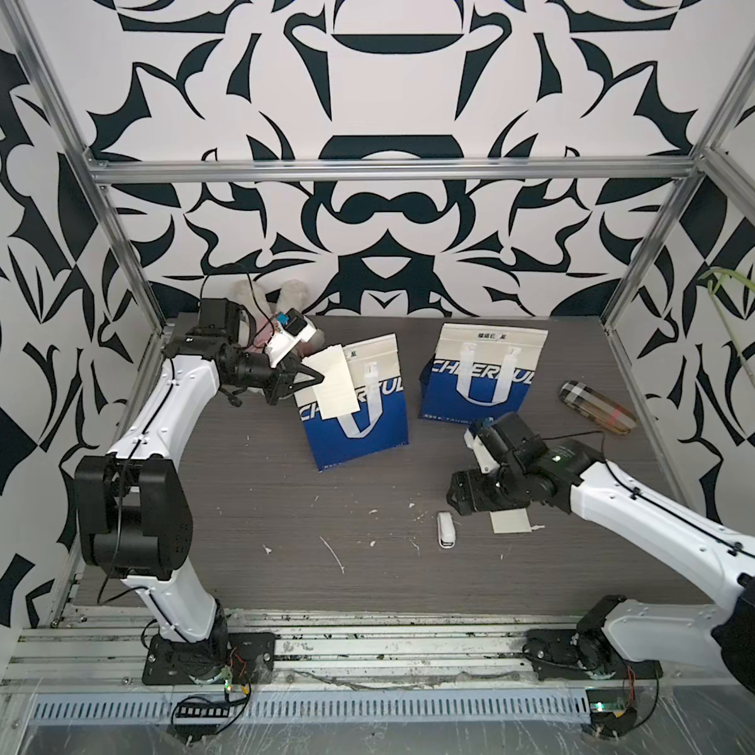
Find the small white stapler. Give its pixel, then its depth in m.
(447, 536), 0.847 m
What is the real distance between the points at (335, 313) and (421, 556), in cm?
65.3
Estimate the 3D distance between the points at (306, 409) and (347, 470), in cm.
18.8
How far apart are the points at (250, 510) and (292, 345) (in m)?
0.369
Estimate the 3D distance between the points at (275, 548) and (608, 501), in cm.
57.6
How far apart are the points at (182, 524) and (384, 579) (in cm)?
45.0
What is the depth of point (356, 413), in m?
0.843
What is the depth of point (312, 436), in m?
0.866
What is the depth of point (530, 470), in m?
0.606
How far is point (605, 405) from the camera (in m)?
1.026
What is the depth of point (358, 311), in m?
1.261
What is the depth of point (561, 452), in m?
0.598
